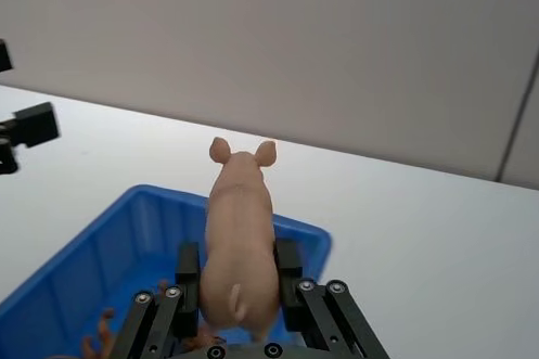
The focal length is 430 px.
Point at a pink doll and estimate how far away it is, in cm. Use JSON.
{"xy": [242, 236], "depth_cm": 15.5}
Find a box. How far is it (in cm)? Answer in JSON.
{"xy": [128, 210], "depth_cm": 36.5}
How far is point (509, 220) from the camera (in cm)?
43.3
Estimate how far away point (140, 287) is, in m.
0.365
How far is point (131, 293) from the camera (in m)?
0.361
